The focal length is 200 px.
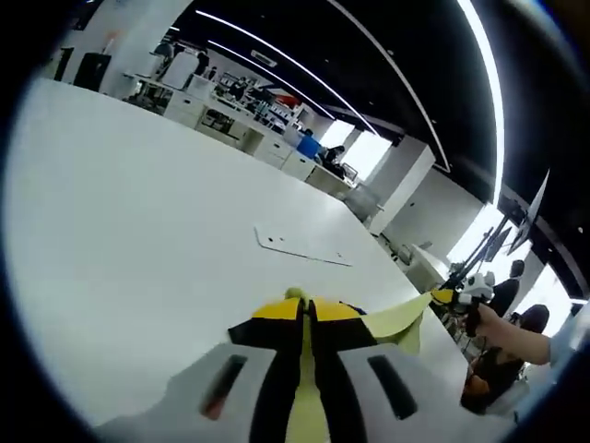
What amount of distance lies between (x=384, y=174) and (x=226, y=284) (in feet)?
15.074

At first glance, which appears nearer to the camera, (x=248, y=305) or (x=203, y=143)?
(x=248, y=305)

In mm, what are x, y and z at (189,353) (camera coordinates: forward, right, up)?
(131, -114, -136)

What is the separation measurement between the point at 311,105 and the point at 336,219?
18.819 feet

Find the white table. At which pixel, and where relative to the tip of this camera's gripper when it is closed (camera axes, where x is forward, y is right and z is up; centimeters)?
(138, 231), offset (7.4, -22.9, 3.0)

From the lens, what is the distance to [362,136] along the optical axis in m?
5.452

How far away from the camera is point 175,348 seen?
0.414ft

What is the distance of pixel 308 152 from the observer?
2.566m

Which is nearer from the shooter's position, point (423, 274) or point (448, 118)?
point (423, 274)

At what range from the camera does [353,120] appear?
5.294m

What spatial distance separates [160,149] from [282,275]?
0.447m

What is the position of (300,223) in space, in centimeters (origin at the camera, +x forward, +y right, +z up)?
(55.9, -1.2, -2.0)

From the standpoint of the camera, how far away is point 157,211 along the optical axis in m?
0.250

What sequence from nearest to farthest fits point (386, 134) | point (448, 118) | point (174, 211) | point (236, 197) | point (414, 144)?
point (174, 211) → point (236, 197) → point (448, 118) → point (414, 144) → point (386, 134)

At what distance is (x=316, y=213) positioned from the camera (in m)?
0.725

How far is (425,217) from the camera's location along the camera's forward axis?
4.322 m

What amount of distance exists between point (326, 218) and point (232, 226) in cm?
46.5

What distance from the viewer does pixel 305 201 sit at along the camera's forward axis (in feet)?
2.534

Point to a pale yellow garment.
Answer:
(394, 319)

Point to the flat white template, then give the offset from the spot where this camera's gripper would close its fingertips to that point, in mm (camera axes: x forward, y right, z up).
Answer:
(304, 247), offset (337, 4, -23)
